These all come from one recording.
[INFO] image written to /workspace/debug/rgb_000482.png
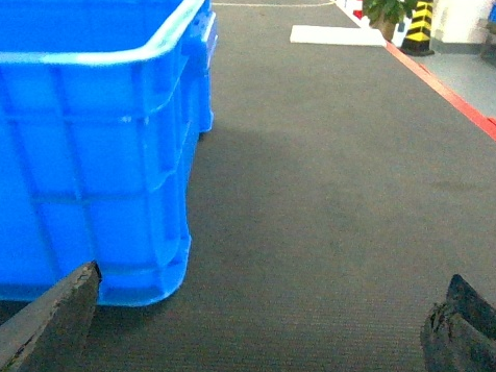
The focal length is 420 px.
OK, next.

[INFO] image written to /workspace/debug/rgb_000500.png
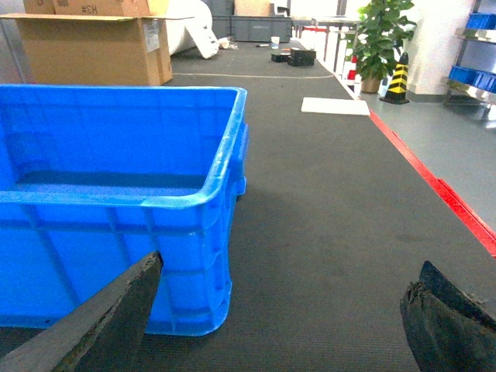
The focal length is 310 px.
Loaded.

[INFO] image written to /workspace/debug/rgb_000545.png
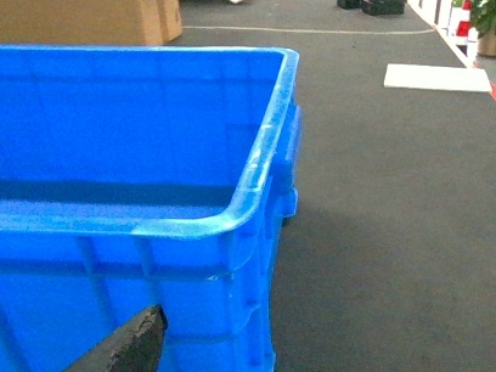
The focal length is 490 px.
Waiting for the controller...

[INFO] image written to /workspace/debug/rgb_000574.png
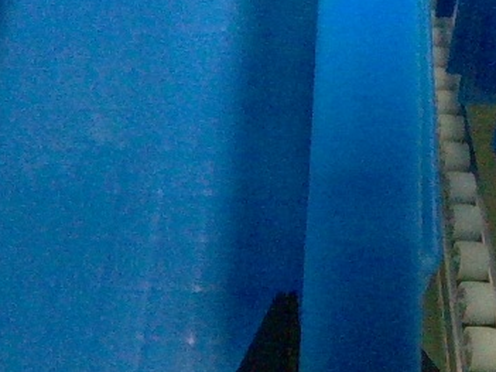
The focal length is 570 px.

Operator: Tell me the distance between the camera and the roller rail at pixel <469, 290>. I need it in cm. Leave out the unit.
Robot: 38.0
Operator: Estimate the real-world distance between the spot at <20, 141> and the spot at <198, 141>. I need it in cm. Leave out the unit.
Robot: 8.3
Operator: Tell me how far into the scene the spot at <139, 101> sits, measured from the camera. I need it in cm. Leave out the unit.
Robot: 26.7
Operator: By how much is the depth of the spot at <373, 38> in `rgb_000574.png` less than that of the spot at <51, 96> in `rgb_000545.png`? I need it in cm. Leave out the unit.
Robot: 47.7
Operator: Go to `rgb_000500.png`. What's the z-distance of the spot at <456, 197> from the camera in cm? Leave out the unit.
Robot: 57.0
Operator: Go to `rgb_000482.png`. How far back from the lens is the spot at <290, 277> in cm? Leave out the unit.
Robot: 30.9
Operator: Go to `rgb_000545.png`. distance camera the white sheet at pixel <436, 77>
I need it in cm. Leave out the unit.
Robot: 100.8
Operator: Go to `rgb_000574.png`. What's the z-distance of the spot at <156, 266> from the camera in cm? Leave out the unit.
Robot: 23.7
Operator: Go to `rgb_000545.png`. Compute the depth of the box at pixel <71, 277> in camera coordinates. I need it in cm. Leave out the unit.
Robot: 24.9
